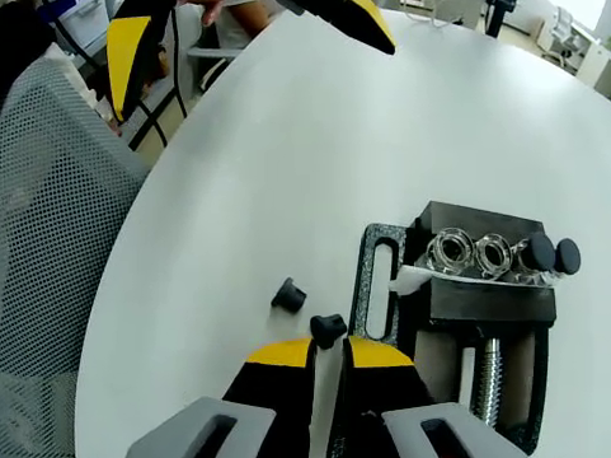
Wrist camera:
- Teleop here, how wide is the grey rubber stopper seen at (327,328) so I can set the jaws, in cm?
- 1.8 cm
